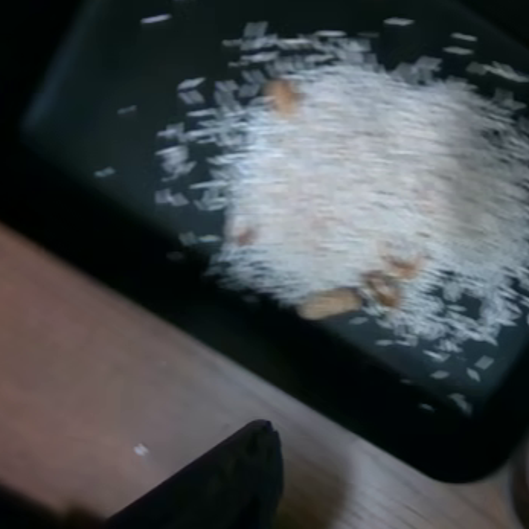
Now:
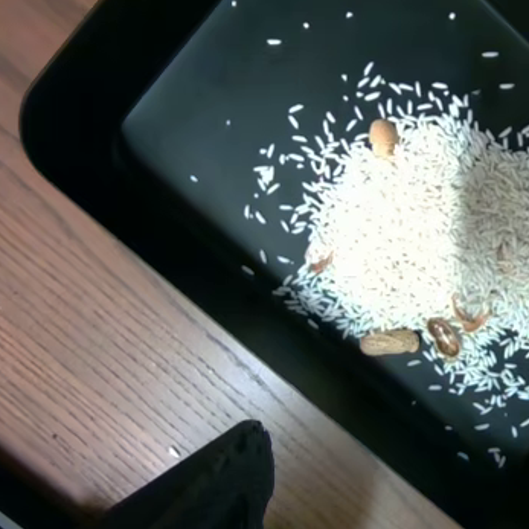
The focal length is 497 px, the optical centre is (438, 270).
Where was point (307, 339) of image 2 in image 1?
[246, 315]
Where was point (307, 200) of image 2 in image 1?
[215, 175]
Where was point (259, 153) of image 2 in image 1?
[159, 136]
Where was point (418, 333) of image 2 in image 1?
[356, 289]
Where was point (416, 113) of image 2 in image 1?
[308, 66]
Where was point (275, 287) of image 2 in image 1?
[203, 268]
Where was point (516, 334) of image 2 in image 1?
[458, 275]
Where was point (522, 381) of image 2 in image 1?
[473, 323]
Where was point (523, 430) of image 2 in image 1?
[485, 373]
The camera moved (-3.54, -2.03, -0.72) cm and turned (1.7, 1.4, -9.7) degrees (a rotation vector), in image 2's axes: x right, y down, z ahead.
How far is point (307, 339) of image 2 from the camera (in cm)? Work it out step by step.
In image 1: (246, 315)
Lens distortion: small
Corrected for the turn = (246, 315) rotated by (-1.7, -1.4, 9.7) degrees = (225, 296)
Disparity in x = 225 - 307 = -82 px
Pixels from centre = 225 - 438 = -213 px
Depth = (focal length * move right - pixels from centre * move ahead) / disparity = (497 * (-3.54) - (-213) * (-0.72)) / (-82) = (-1759.38 - 153.36) / (-82) = -1912.74 / (-82) = 23.3 cm
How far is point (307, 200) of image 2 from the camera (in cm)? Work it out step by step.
In image 1: (215, 175)
Lens distortion: small
Corrected for the turn = (215, 175) rotated by (-1.7, -1.4, 9.7) degrees = (220, 152)
Disparity in x = 220 - 307 = -87 px
Pixels from centre = 220 - 438 = -218 px
Depth = (focal length * move right - pixels from centre * move ahead) / disparity = (497 * (-3.54) - (-218) * (-0.72)) / (-87) = (-1759.38 - 156.96) / (-87) = -1916.34 / (-87) = 22.0 cm
